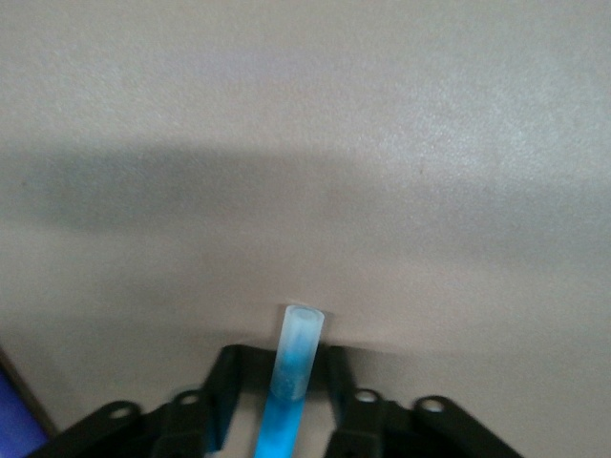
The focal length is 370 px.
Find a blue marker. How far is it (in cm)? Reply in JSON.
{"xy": [294, 366], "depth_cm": 14.0}
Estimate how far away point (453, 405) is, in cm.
10.8
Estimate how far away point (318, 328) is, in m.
0.140
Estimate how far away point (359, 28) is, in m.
0.127
